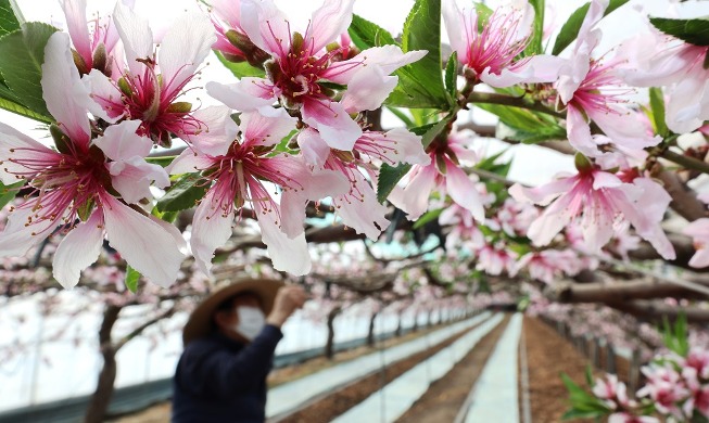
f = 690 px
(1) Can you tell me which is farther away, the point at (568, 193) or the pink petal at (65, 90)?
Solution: The point at (568, 193) lies farther out.
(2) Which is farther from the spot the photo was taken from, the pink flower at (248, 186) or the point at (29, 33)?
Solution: The pink flower at (248, 186) is farther.
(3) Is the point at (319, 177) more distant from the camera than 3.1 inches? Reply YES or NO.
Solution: YES
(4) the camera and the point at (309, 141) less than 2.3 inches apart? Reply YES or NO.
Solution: NO
